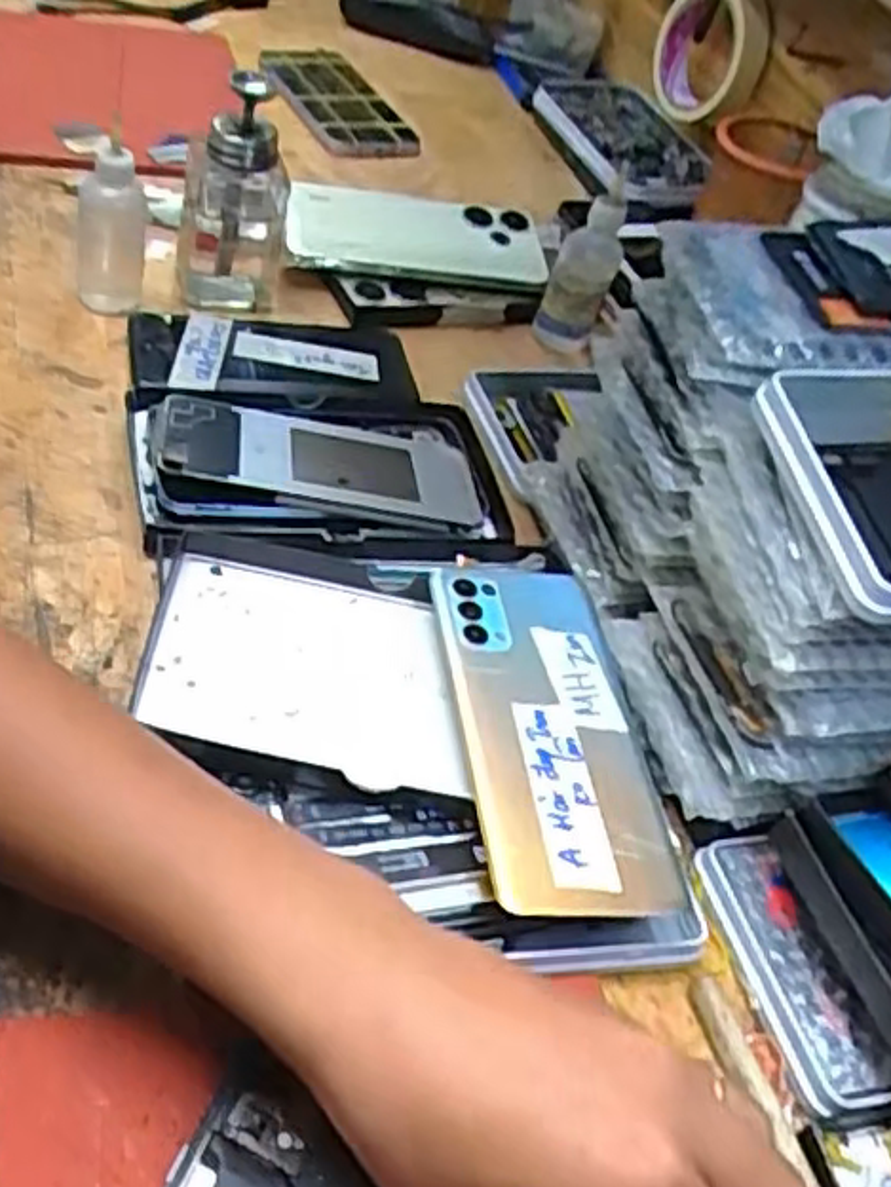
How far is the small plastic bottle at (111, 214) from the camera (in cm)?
60.4
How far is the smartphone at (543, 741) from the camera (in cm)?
42.0
